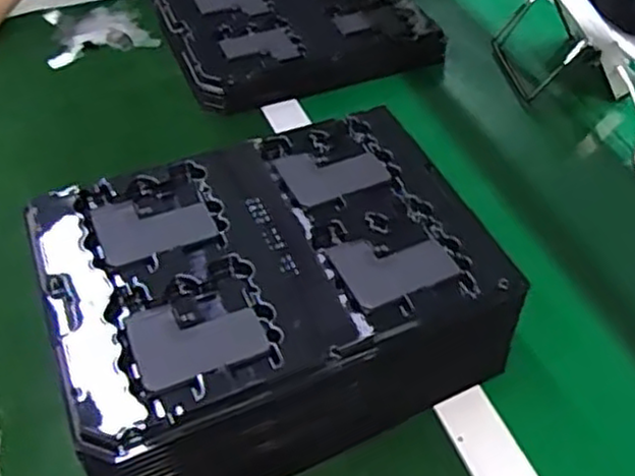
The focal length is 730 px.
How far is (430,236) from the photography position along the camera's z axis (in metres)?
0.52

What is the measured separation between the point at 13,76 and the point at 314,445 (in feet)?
1.87

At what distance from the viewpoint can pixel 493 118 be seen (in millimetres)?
806

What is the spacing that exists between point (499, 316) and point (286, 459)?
0.17 metres

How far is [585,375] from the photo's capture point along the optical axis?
585 millimetres

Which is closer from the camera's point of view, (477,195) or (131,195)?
(131,195)

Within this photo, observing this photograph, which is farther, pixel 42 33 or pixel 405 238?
pixel 42 33

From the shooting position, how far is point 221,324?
1.555 feet

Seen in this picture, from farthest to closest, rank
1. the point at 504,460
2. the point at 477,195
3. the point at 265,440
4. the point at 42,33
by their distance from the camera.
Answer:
the point at 42,33 → the point at 477,195 → the point at 504,460 → the point at 265,440

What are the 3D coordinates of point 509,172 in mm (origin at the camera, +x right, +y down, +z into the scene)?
(203, -69, 753)

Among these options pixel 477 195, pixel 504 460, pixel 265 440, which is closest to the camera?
pixel 265 440

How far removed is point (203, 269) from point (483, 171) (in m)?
0.35

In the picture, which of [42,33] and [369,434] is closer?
[369,434]

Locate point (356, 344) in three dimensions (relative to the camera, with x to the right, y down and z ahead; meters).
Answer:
(0.025, 0.065, 0.460)

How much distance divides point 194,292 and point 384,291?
124 mm

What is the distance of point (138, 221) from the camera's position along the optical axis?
535mm

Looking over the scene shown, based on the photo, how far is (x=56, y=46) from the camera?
0.88 m

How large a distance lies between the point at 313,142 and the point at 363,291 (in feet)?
0.50

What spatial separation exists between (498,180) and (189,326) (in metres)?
0.38

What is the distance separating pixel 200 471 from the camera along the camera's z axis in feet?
1.56

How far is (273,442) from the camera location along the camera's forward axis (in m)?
0.49

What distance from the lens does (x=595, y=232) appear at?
0.71m

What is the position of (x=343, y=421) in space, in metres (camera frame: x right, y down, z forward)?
(0.019, 0.125, 0.520)
